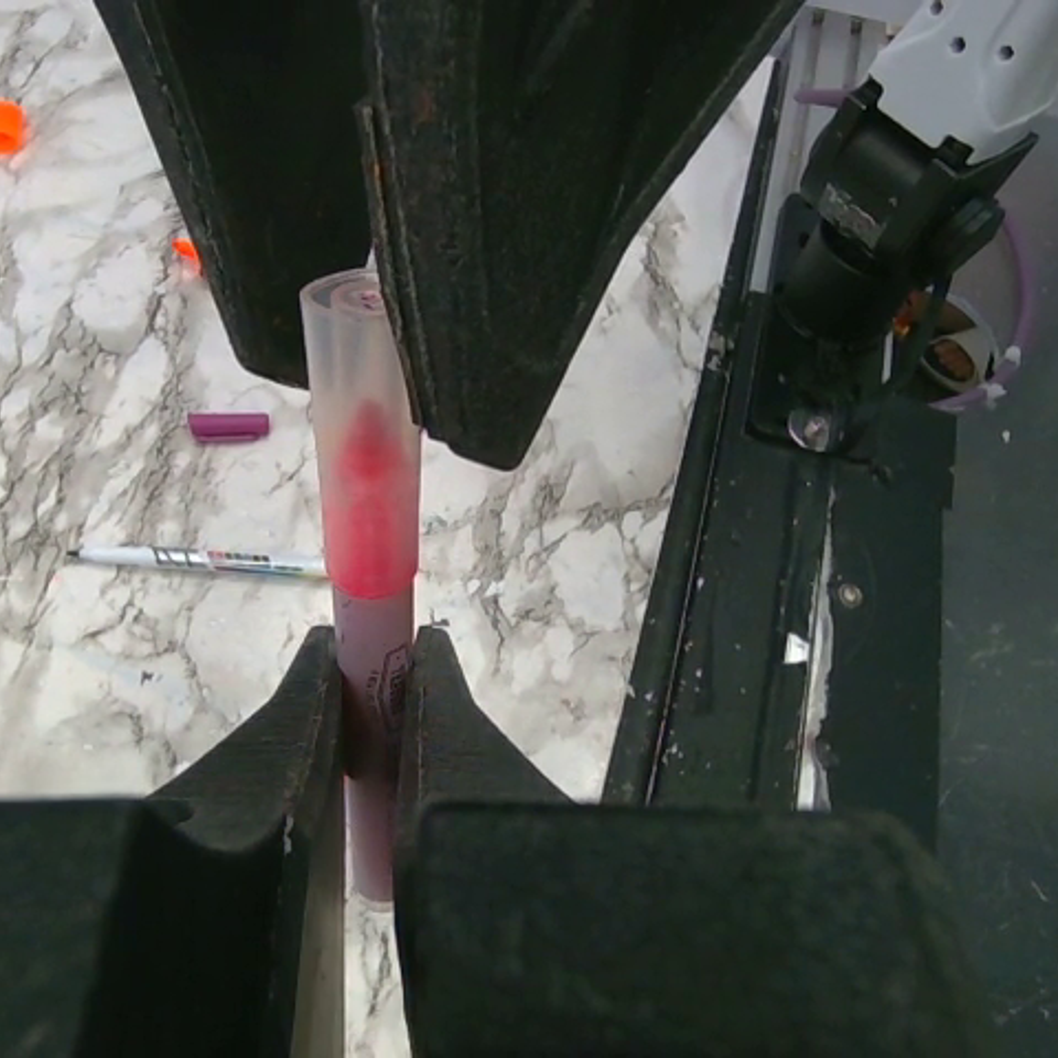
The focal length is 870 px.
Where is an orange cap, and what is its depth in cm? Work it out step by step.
Position in the image: (1, 133)
Edges: (0, 100), (0, 155)
Span in pixels = 155 - 100 = 55 px
Real span: about 3.5 cm
Distance from the camera = focal length * real span / span in pixels = 870 * 3.5 / 55 = 55.4 cm
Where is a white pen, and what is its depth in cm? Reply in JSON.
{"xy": [245, 563], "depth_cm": 41.5}
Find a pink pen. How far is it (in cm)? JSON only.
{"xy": [366, 435], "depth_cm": 9.8}
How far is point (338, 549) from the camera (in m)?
0.11
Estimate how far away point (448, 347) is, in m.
0.09
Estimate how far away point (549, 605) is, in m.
0.42
